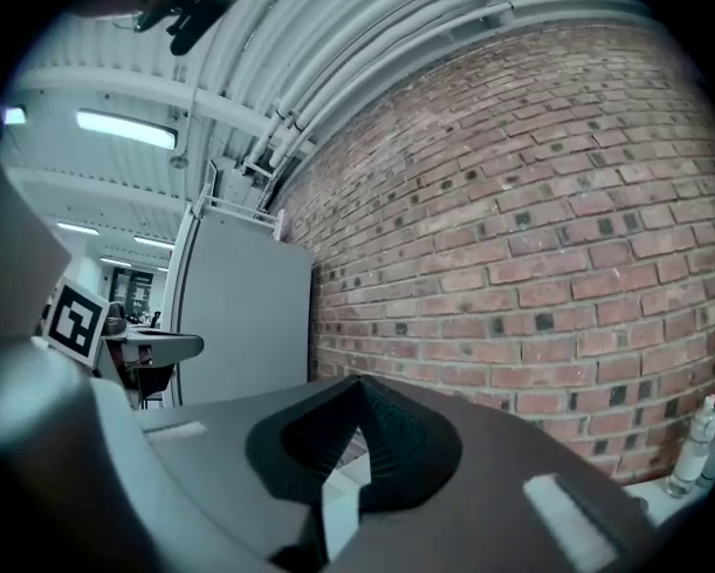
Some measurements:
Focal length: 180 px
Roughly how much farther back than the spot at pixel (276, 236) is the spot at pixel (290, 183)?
about 36.0 centimetres
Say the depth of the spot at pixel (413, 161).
about 54.7 centimetres
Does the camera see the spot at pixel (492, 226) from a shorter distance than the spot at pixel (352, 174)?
yep
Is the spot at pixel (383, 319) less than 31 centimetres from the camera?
nope
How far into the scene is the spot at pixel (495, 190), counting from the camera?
about 35.0 centimetres
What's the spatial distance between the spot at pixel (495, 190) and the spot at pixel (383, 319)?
about 49.1 centimetres
